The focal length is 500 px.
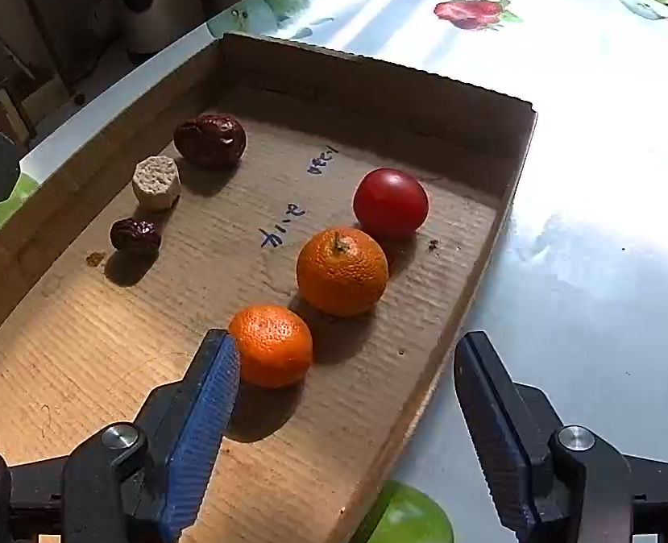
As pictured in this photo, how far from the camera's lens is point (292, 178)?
9.79 inches

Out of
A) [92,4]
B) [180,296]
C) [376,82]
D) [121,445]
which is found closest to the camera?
[121,445]

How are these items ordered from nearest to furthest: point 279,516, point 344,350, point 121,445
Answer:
1. point 121,445
2. point 279,516
3. point 344,350

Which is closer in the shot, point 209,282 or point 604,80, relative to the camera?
point 209,282

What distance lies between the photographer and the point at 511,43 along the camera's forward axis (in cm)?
31.3

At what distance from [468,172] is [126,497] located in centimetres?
21.8

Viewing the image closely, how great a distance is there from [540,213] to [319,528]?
0.170 metres

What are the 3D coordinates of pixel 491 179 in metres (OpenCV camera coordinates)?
(0.079, -0.045, 0.235)

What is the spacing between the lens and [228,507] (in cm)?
16.1

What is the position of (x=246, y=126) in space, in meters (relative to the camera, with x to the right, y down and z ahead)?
(-0.051, -0.084, 0.278)

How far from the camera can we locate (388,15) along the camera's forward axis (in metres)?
0.352

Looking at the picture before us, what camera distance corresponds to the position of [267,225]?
232 millimetres

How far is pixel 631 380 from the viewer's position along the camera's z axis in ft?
0.559

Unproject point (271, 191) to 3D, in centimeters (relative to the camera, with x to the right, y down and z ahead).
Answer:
(-3.1, -4.0, 24.5)

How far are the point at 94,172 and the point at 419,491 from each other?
8.81 inches

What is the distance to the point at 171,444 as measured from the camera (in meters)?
0.077

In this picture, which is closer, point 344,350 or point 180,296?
point 344,350

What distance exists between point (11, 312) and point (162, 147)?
132 mm

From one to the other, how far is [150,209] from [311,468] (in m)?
0.154

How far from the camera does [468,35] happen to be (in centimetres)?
32.3

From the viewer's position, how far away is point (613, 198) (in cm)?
22.2

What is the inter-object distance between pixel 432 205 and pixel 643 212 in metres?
0.111

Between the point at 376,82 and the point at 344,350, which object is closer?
the point at 344,350
